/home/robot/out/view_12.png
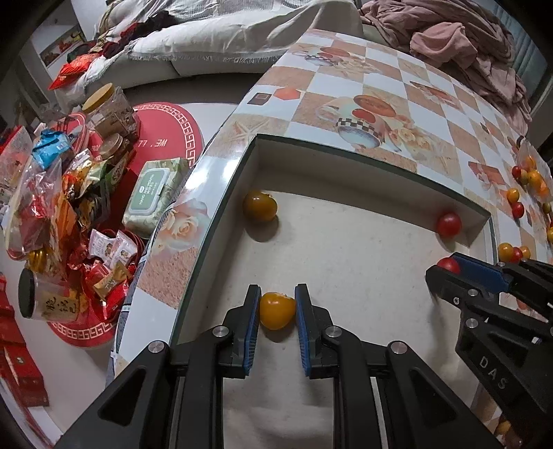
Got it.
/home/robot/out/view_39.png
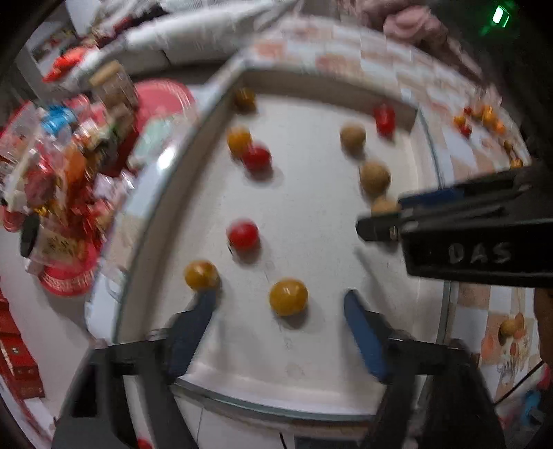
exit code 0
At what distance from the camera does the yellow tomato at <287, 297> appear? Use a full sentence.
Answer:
The depth of the yellow tomato at <287, 297> is 11.9 cm.
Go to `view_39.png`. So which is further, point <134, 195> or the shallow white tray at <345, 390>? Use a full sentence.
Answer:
Ranking point <134, 195> and the shallow white tray at <345, 390> by depth, the farther comes out as point <134, 195>.
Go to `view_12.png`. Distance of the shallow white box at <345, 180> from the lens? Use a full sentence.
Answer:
The distance from the camera to the shallow white box at <345, 180> is 15.0 cm.
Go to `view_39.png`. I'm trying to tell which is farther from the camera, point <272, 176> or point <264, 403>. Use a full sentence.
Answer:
Of point <272, 176> and point <264, 403>, the more distant from the viewpoint is point <272, 176>.
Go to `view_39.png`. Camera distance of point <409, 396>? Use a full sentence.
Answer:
Relative to the camera, point <409, 396> sits at a depth of 4.3 cm.
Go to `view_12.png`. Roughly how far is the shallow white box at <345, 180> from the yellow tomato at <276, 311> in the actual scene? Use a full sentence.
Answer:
The straight-line distance between the shallow white box at <345, 180> and the yellow tomato at <276, 311> is 10.5 cm.
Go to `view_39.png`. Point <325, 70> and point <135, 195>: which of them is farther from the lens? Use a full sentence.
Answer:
Comparing point <325, 70> with point <135, 195>, the object at greater depth is point <325, 70>.
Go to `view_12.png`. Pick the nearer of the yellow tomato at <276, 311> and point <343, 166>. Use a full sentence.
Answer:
When the yellow tomato at <276, 311> and point <343, 166> are compared by distance to the camera, the closer is the yellow tomato at <276, 311>.
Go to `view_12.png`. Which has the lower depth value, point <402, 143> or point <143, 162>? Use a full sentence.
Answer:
Of point <402, 143> and point <143, 162>, the lower depth value goes to point <402, 143>.
